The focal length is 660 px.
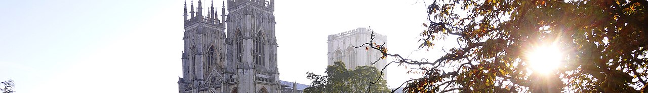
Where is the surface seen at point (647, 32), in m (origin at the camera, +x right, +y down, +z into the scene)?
(2.91, -0.13, 5.96)

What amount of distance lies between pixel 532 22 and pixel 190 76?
5076 cm

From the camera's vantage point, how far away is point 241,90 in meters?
42.4

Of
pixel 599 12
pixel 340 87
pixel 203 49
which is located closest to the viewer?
pixel 599 12

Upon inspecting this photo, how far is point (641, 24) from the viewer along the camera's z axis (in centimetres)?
593

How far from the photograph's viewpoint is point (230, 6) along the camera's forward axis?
45.0 metres

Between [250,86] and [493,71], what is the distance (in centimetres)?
3626

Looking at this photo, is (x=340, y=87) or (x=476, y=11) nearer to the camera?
(x=476, y=11)

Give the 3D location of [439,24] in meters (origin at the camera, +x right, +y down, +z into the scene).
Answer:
(1.53, -0.29, 8.74)

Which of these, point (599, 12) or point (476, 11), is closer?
point (599, 12)

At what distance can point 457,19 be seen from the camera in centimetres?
916

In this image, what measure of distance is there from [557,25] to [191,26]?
169 ft

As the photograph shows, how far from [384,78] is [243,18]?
3404 cm

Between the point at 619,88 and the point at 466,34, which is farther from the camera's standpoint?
the point at 466,34

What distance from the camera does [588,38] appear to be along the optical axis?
5727 mm

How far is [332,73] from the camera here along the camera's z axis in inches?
1345

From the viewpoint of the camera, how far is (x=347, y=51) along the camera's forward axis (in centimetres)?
7662

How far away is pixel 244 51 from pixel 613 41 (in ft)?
125

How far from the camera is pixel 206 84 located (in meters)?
49.9

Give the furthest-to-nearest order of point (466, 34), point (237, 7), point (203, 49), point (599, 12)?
point (203, 49) → point (237, 7) → point (466, 34) → point (599, 12)

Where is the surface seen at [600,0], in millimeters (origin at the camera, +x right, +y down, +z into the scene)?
(2449, -404, 5879)

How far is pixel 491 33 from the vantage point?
8.52 meters

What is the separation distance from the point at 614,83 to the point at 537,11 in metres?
1.01
